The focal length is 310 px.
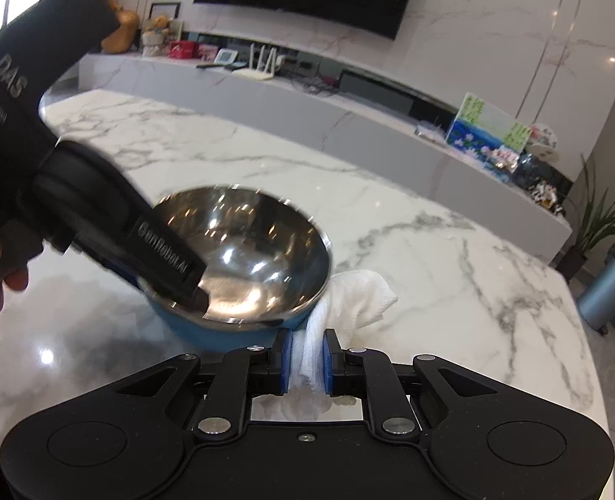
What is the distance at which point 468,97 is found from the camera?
4.110 feet

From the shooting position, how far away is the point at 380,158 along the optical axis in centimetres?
137.4

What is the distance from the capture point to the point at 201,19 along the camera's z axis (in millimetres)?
1490

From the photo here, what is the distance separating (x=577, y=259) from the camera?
1192 mm

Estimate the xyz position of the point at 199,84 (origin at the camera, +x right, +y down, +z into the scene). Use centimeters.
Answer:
(-57.9, -89.9, 145.9)

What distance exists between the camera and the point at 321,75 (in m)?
1.524

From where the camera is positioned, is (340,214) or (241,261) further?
(340,214)

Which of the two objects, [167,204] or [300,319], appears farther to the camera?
[167,204]

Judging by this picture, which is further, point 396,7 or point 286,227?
point 396,7

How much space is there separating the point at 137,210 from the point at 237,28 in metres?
1.914

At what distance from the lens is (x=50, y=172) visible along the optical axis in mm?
70

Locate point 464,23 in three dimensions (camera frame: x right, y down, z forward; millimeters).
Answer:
(743, -1089, 1066)

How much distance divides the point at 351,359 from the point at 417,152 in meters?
1.370

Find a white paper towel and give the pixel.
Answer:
(351, 301)

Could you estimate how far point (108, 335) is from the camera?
0.618ft

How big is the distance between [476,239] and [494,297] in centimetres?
13.7

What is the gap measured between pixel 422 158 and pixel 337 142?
400 millimetres

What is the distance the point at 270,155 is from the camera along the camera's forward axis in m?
0.471
